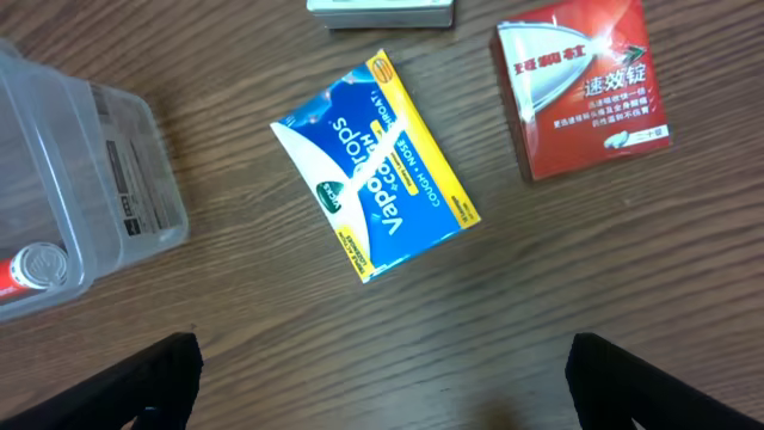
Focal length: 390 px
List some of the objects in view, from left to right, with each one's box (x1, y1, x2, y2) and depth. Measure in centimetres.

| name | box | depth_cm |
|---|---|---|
| clear plastic container | [0, 39, 187, 321] | 19.8 |
| blue cough drops box | [271, 50, 480, 282] | 22.4 |
| red medicine box | [492, 0, 671, 180] | 20.3 |

